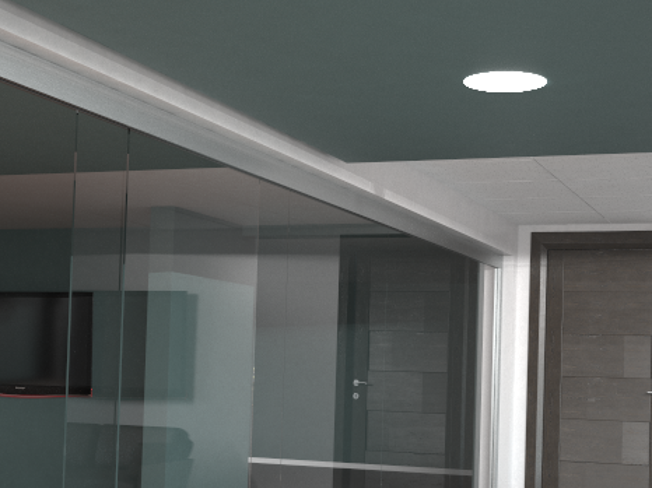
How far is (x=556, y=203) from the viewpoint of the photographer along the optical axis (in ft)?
24.5

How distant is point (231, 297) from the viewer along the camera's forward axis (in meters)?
4.52

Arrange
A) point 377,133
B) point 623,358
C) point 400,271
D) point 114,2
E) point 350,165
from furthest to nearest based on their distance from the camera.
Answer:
point 623,358
point 400,271
point 350,165
point 377,133
point 114,2

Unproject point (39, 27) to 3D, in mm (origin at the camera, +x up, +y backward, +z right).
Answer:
(560, -3263, -742)

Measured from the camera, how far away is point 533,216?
8.05 meters

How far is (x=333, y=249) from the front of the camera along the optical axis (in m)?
5.49

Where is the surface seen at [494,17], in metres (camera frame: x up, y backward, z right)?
(0.56, -3.11, 0.42)

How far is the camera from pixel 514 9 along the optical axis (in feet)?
9.97

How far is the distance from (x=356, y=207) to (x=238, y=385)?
142 centimetres

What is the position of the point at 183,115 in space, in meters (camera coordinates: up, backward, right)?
(0.42, -4.09, -0.46)

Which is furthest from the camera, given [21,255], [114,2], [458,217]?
[21,255]

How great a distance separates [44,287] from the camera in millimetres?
9905

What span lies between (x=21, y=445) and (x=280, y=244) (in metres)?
5.62

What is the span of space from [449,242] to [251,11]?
421 cm

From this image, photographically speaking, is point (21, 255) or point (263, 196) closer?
point (263, 196)

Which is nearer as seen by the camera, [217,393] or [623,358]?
[217,393]

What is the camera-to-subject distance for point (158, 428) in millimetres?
3997

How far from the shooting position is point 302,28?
3.26 meters

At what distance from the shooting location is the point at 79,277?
3592 mm

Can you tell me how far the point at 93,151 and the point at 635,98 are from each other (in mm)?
1690

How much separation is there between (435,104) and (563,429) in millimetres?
4742

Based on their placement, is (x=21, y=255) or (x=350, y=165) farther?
(x=21, y=255)

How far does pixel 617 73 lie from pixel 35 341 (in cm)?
701
